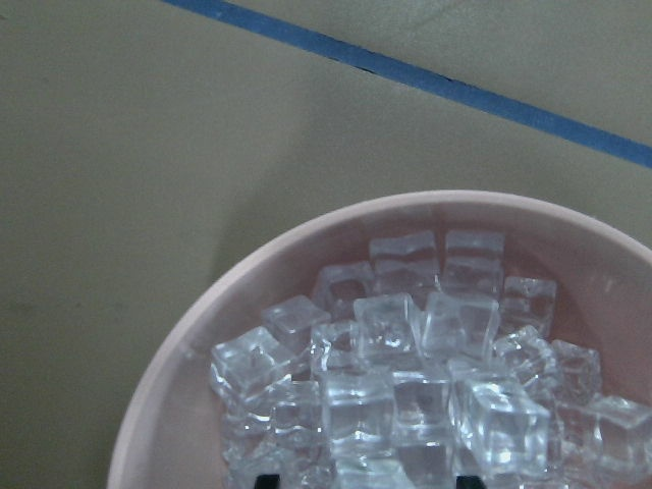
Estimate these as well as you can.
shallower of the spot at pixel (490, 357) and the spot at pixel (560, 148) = spot at pixel (490, 357)
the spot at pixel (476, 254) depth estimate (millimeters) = 173
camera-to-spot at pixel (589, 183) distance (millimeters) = 233
